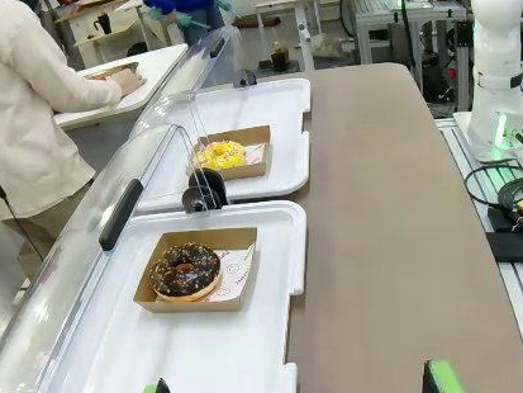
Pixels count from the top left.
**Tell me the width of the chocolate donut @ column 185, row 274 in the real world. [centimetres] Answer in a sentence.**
The width across the chocolate donut @ column 185, row 274 works out to 9.1 cm.

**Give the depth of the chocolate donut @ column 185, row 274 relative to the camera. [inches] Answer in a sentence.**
The range from the camera to the chocolate donut @ column 185, row 274 is 22.5 in.

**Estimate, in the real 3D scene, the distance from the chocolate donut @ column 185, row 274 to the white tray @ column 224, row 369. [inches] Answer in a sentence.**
distance from the chocolate donut @ column 185, row 274 to the white tray @ column 224, row 369 is roughly 5.6 in

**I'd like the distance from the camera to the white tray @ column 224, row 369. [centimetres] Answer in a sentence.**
The camera sees the white tray @ column 224, row 369 at a depth of 48.7 cm.

